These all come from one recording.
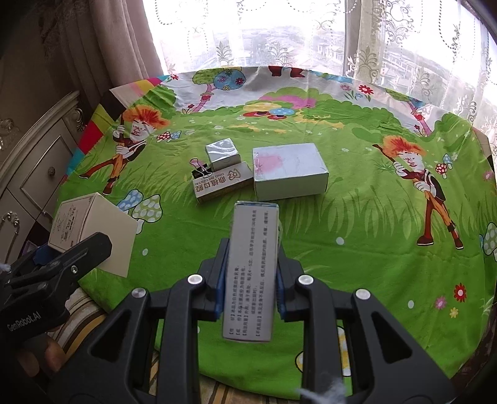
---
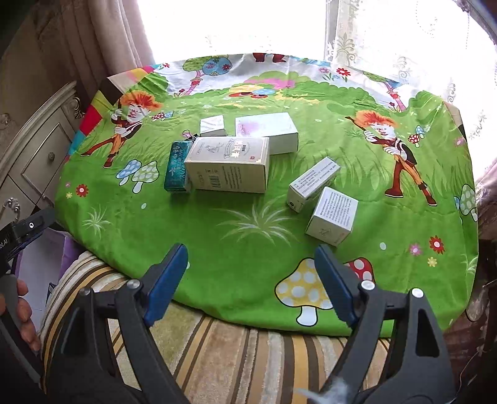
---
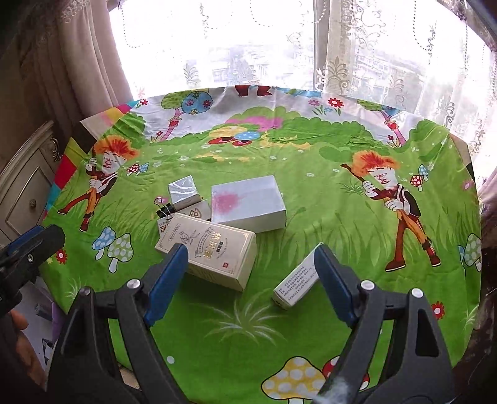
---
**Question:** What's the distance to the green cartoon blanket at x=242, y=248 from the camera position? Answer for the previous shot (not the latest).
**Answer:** 7.9 inches.

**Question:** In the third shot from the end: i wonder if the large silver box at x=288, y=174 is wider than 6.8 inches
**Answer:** No.

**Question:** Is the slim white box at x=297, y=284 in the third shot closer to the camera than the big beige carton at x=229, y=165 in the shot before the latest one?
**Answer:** Yes.

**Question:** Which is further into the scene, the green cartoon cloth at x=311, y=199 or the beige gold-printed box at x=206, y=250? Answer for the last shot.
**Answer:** The green cartoon cloth.

